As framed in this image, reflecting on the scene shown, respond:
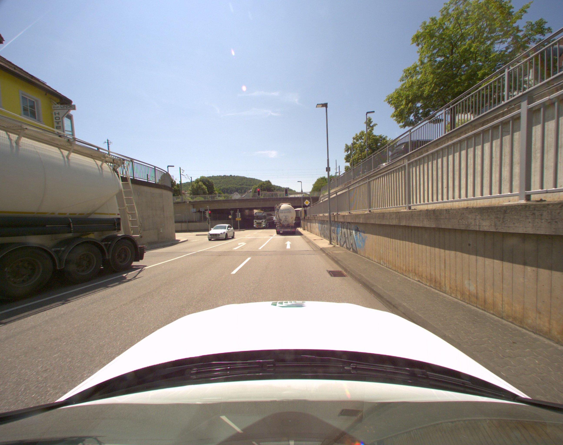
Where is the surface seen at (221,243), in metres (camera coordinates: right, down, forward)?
(-5.12, 1.73, 16.94)

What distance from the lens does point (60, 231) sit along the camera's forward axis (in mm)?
5157

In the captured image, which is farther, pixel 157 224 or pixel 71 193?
pixel 157 224

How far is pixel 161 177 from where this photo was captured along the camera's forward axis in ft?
56.7

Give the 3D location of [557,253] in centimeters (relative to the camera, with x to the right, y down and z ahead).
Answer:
(285, 34, 221)

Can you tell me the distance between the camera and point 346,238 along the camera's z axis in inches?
402

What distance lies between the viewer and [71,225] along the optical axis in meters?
5.44

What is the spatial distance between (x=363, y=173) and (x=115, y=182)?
16442mm

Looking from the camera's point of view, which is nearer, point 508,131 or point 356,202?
point 508,131

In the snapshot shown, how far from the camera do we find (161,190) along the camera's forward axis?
16865mm

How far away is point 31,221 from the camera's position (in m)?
4.62

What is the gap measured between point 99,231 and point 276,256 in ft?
20.5

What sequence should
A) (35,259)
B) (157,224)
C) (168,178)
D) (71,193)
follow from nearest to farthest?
1. (35,259)
2. (71,193)
3. (157,224)
4. (168,178)

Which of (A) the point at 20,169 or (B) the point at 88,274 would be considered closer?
(A) the point at 20,169

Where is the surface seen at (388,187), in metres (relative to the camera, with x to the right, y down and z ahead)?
(2.89, -0.95, 5.92)

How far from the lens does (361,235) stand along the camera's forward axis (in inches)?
317

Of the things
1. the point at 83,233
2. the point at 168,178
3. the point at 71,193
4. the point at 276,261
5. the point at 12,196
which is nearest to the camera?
the point at 12,196

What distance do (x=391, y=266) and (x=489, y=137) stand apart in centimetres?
371

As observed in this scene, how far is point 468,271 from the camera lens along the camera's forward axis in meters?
3.30

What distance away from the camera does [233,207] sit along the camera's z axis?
47.1m

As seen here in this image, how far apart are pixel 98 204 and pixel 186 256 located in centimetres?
451

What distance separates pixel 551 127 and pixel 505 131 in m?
0.51

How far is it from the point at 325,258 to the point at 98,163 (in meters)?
8.50
